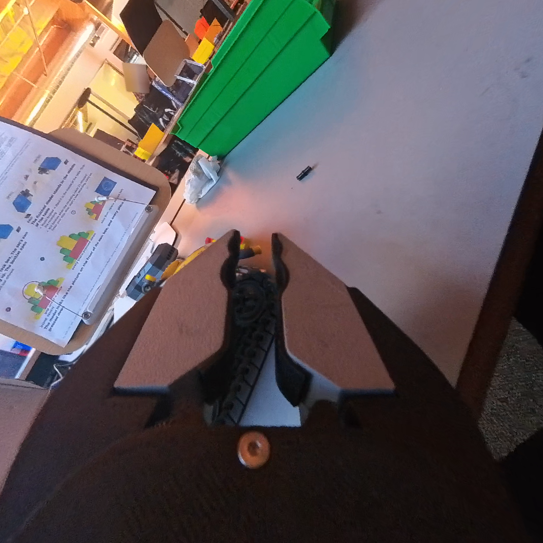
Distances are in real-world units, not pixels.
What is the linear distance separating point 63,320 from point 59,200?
0.196 m

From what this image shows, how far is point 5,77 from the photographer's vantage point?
14.246 ft

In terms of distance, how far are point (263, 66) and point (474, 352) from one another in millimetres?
407

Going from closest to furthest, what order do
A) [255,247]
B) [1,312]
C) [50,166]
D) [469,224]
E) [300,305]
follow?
[300,305]
[469,224]
[255,247]
[1,312]
[50,166]

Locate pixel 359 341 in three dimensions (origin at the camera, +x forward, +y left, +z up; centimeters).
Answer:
(7.8, -2.4, -1.9)

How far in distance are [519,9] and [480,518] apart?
0.830 ft

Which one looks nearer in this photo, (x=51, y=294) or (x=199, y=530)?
(x=199, y=530)

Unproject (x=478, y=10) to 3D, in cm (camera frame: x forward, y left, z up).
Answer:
(18.7, -14.2, 18.0)

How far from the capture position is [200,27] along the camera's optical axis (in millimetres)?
4128

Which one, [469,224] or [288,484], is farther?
[469,224]

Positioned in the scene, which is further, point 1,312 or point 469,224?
point 1,312

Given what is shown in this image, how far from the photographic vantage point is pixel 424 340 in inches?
4.86

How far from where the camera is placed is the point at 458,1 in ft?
0.675

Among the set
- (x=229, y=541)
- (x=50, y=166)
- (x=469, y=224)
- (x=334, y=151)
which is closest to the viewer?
(x=229, y=541)

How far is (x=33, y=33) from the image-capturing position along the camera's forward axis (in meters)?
4.400

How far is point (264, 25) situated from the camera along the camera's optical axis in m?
0.314

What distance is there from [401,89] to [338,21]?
27.8 cm

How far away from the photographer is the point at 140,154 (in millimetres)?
1964

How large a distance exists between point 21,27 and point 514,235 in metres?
7.290

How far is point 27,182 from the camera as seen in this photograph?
41.9 cm

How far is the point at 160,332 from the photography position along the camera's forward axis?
77 mm

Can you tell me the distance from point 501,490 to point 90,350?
92mm

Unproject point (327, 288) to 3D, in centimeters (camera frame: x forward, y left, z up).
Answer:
(9.5, -1.9, -0.5)
